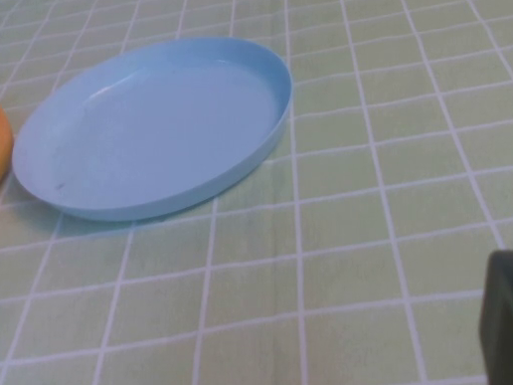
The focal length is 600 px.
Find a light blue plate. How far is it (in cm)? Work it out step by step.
Location: (156, 123)
Edge pixels: (16, 177), (292, 85)
Apparent size = √((292 - 16)² + (177 - 85)²) = 291 px
Real size ≈ 18.0 cm
Distance from the camera = focal length × real size / apparent size = 600 × 18.0 / 291 = 37.1 cm
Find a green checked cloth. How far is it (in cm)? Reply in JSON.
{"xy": [433, 132], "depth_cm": 36.1}
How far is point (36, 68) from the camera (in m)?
0.496
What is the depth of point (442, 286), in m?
0.279
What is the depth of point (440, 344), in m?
0.257
